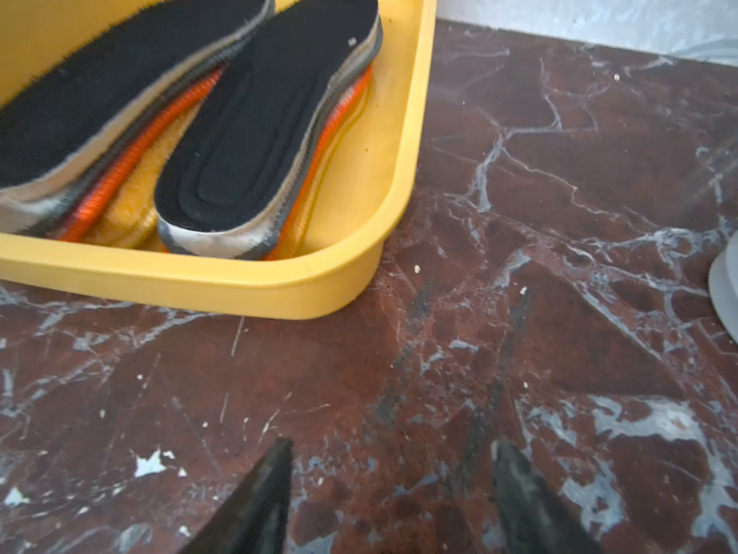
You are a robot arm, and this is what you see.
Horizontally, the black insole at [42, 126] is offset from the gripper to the left.
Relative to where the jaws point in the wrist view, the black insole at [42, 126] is 3 inches up.
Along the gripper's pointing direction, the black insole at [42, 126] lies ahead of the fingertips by 5 inches.
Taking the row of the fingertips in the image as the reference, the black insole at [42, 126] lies above it.
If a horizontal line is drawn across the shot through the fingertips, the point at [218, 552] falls below it.
